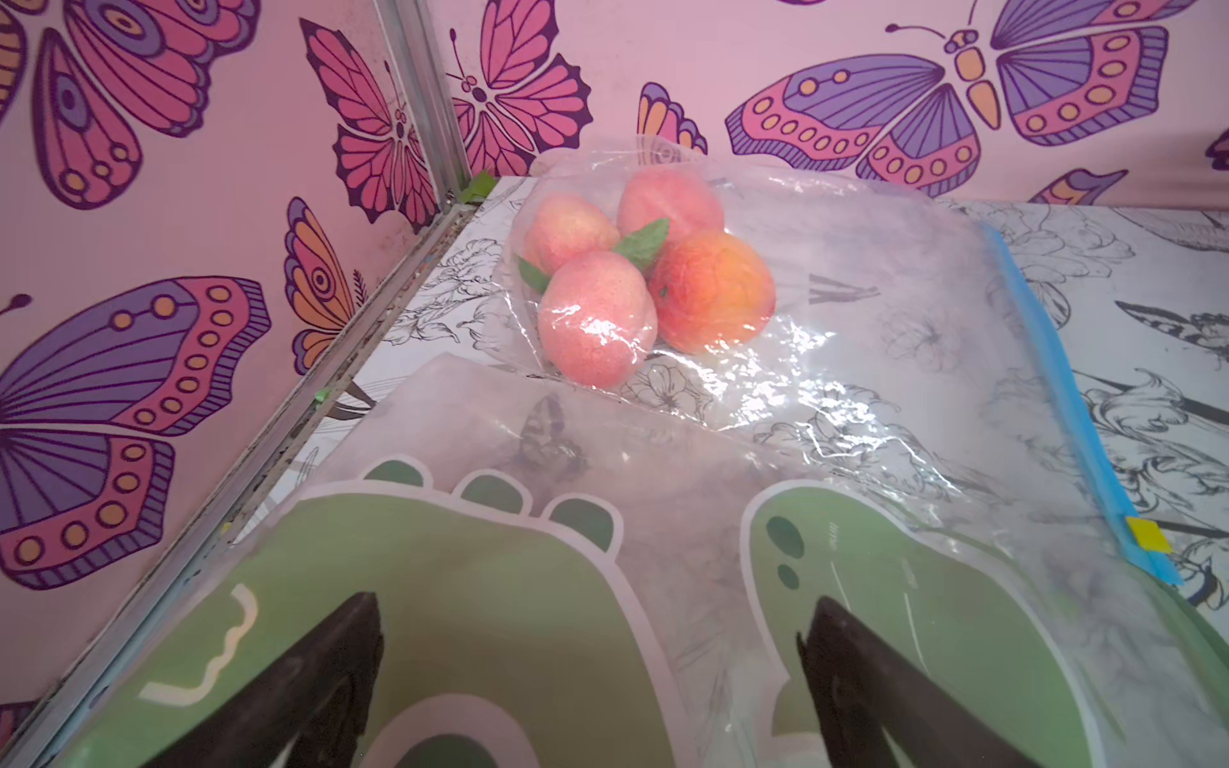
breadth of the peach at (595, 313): 6.4 cm
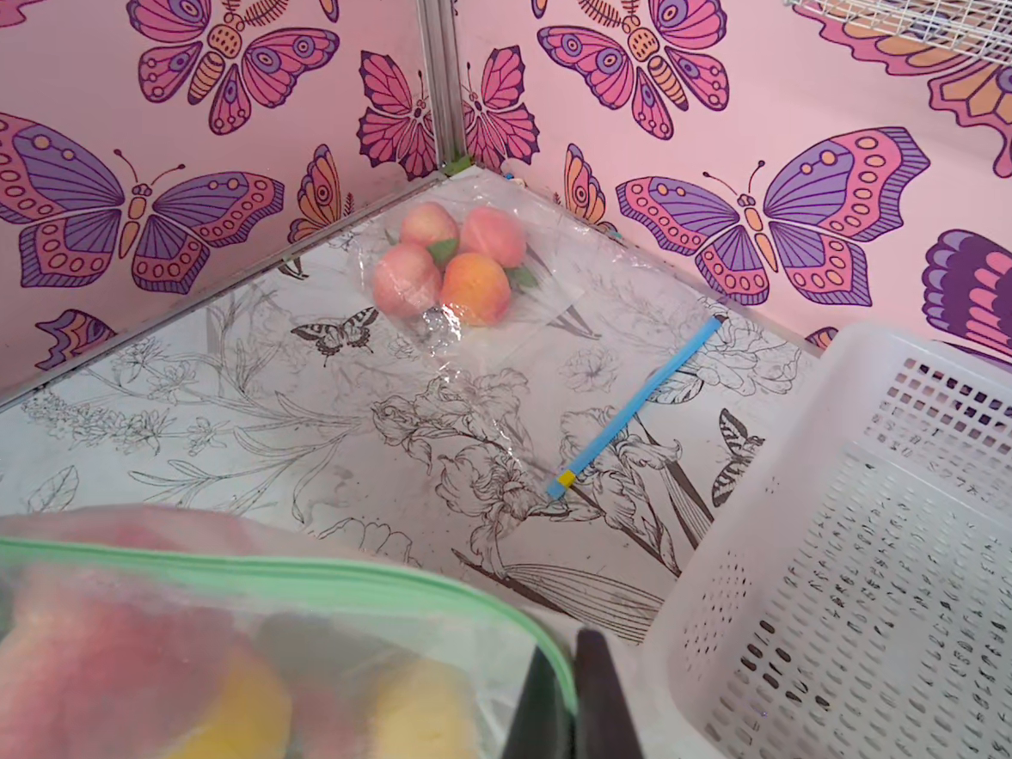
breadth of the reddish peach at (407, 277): 6.5 cm
